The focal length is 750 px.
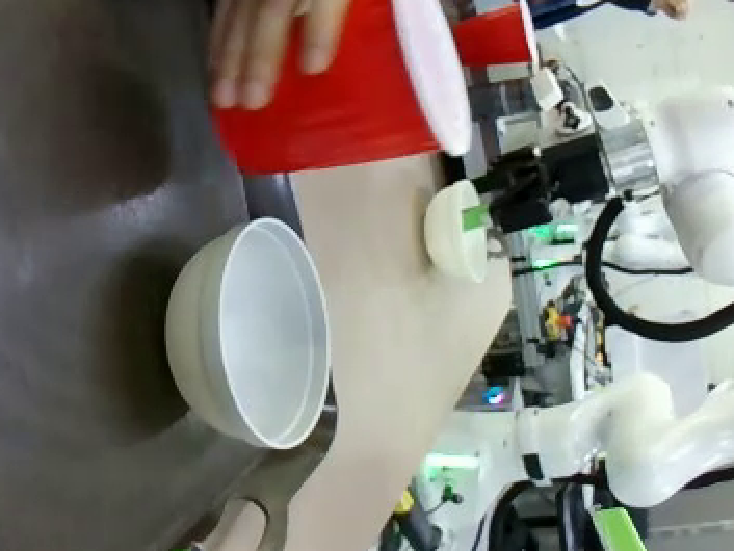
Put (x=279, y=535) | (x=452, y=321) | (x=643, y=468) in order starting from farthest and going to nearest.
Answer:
(x=643, y=468), (x=452, y=321), (x=279, y=535)

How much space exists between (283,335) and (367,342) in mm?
224

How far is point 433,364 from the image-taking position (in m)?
0.811

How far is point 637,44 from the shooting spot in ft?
15.943

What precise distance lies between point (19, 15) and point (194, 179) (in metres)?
0.143

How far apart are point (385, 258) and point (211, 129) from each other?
0.983ft

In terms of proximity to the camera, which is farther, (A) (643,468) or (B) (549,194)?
(A) (643,468)

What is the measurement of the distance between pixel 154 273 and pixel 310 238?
197mm

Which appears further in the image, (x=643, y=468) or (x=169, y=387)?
(x=643, y=468)

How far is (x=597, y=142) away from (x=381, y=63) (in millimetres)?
499

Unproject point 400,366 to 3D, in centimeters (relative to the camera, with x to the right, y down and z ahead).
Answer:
(3.1, 8.5, 70.0)

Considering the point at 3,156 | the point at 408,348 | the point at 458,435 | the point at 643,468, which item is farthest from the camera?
the point at 458,435

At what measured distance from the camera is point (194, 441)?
1.222ft

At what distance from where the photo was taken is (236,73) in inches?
13.49

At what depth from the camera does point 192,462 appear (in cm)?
36.8

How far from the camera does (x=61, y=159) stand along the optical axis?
0.299 m

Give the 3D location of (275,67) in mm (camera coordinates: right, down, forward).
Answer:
(-42, -96, 337)

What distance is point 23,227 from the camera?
27.6 cm

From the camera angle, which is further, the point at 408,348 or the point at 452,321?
the point at 452,321

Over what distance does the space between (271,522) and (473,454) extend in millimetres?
786

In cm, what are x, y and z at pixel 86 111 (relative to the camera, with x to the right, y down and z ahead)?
(-12.6, -7.3, 31.7)

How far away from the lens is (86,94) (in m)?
0.317

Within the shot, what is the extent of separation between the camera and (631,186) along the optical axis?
0.777 meters
